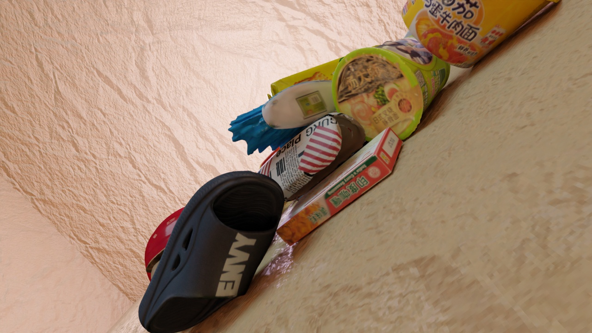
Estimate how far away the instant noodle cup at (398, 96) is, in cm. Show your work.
Opposite edges: (332, 80), (447, 80)
True span ~ 13.7 cm
Span in pixels = 447 - 332 = 115 px
Focal length ~ 420 px
Depth = focal length * true span / span in pixels = 420 * 13.7 / 115 = 50.0 cm
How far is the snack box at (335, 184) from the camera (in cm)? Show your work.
Opposite edges: (280, 237), (401, 140)
True span ~ 17.1 cm
Span in pixels = sqrt((401 - 280)**2 + (237 - 140)**2) = 155 px
Depth = focal length * true span / span in pixels = 420 * 17.1 / 155 = 46.3 cm
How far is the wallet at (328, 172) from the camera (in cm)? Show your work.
Opposite edges: (293, 198), (356, 145)
True span ~ 11.7 cm
Span in pixels = sqrt((356 - 293)**2 + (198 - 145)**2) = 82 px
Depth = focal length * true span / span in pixels = 420 * 11.7 / 82 = 59.9 cm
